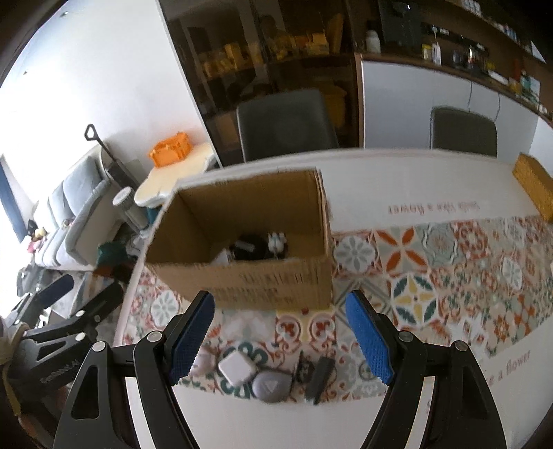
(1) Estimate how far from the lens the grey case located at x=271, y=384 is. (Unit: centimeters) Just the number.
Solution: 23.2
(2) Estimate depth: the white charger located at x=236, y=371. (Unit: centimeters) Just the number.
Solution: 24.9
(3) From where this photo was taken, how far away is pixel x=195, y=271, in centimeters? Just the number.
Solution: 22.5
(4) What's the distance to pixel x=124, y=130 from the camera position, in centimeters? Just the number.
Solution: 129.1
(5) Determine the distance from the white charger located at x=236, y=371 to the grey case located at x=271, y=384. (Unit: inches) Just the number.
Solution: 2.1
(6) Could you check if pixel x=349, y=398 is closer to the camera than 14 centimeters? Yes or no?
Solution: no
